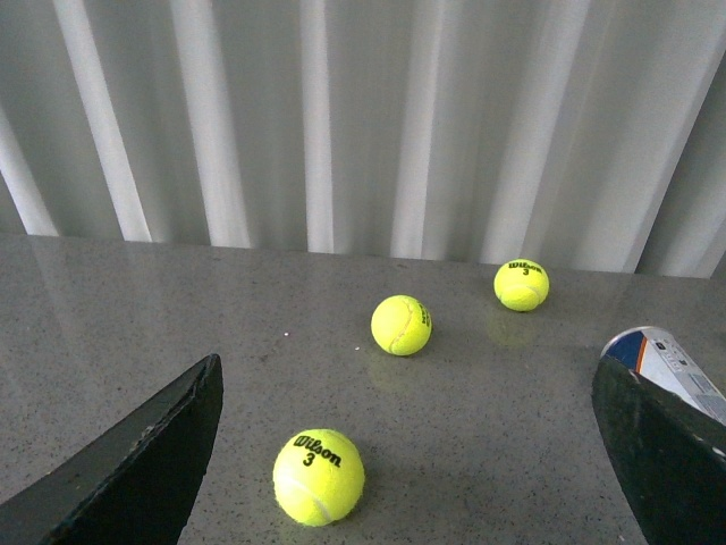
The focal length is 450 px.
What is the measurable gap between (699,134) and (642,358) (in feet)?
1.346

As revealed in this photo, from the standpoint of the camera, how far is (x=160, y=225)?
708 millimetres

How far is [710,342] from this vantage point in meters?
0.573

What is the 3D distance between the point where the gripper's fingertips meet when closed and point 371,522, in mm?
292

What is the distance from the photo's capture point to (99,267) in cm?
64.2

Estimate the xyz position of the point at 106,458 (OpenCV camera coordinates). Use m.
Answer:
(-0.039, 0.027, 0.068)

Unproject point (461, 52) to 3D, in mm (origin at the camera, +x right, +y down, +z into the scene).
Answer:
(120, -276, 550)

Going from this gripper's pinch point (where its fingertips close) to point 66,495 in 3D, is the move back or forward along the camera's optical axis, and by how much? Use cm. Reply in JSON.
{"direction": "back", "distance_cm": 4.1}

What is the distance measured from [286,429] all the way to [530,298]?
0.346 m

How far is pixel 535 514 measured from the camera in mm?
357

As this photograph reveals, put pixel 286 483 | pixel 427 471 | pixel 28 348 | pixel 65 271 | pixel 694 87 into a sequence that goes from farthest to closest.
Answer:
pixel 65 271 > pixel 694 87 > pixel 28 348 > pixel 427 471 > pixel 286 483

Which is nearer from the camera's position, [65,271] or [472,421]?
[472,421]

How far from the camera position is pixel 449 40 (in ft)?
1.769

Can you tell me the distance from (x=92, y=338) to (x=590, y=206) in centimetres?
68.8

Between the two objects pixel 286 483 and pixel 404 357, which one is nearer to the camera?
pixel 286 483

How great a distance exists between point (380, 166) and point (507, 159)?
17.7 cm

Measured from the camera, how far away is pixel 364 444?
1.330 ft

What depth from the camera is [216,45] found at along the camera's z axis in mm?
551

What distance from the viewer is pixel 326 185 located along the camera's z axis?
0.645m

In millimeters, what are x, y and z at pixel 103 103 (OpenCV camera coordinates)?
(-338, -229, 586)

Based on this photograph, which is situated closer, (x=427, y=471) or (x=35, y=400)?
(x=427, y=471)

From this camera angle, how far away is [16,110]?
61.8cm

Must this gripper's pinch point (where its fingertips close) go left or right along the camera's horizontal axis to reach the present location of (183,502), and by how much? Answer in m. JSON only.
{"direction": "left", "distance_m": 0.042}

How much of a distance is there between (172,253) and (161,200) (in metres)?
0.084

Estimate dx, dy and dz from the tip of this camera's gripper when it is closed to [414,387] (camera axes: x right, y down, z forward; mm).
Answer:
(45, 91, 369)

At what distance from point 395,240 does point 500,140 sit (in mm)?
208

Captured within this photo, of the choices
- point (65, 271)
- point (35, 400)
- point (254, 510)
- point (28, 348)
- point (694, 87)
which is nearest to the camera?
point (254, 510)
